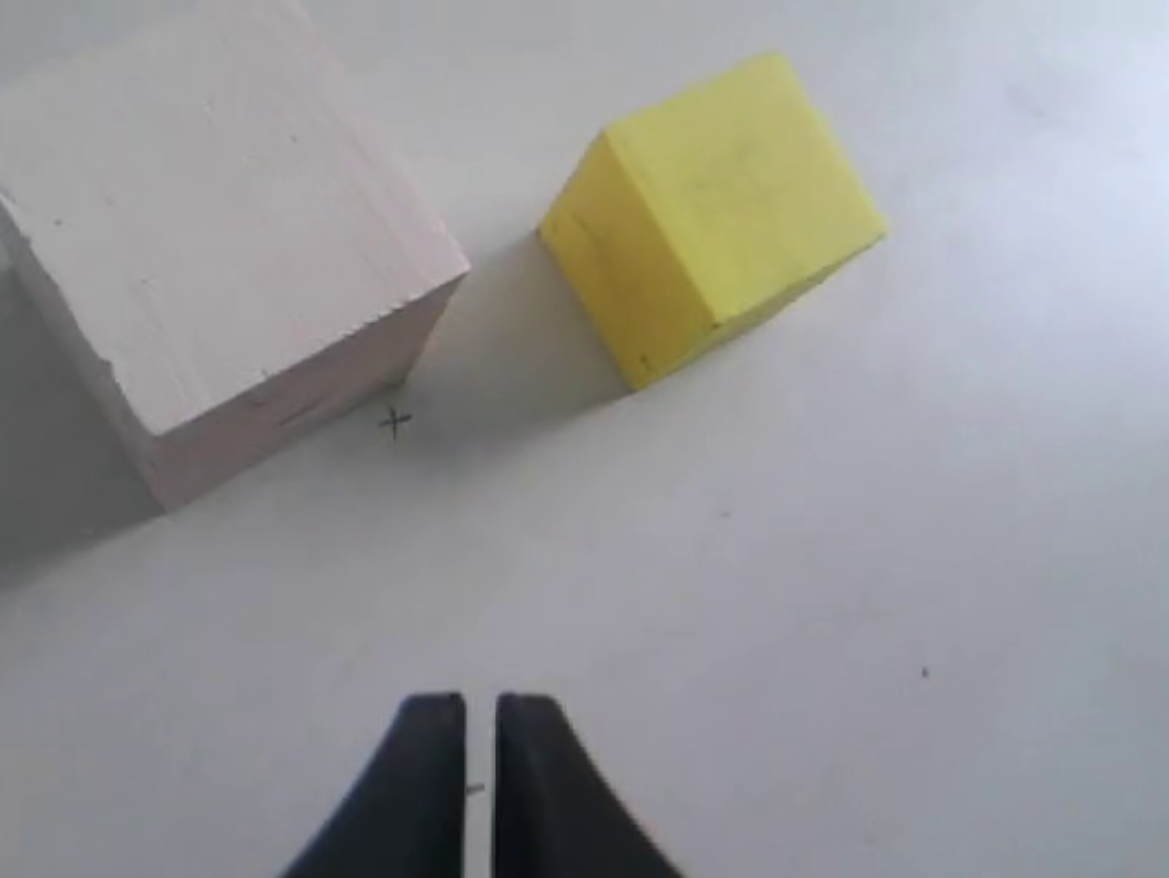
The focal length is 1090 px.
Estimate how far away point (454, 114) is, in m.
0.34
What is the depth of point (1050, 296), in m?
0.38
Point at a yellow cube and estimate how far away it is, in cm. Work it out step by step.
Position in the image: (714, 205)
Edges: (577, 288), (831, 137)
Size in the image = sqrt((831 - 577)^2 + (288 - 137)^2) = 295 px
True size: about 8.0 cm
Distance from the camera = focal length * true size / size in the image = 1090 * 8.0 / 295 = 29.6 cm
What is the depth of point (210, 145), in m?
0.23
